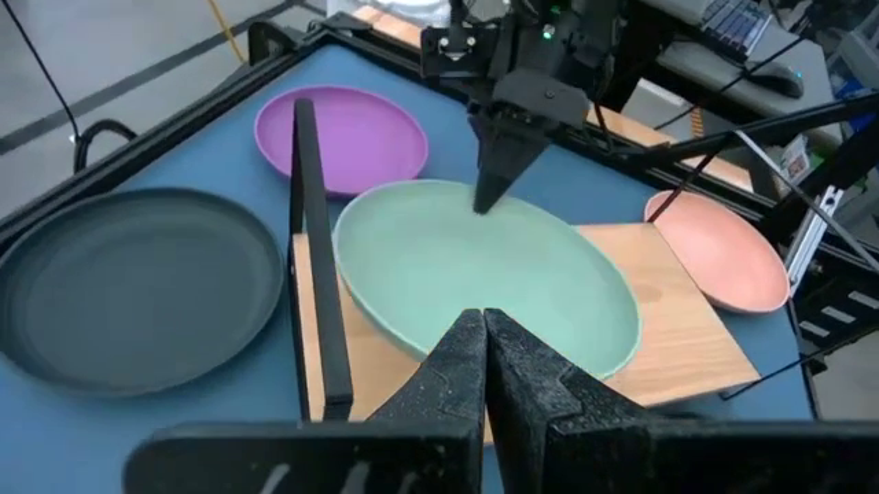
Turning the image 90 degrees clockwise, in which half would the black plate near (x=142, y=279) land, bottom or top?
top

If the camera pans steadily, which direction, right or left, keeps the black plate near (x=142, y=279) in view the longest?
left

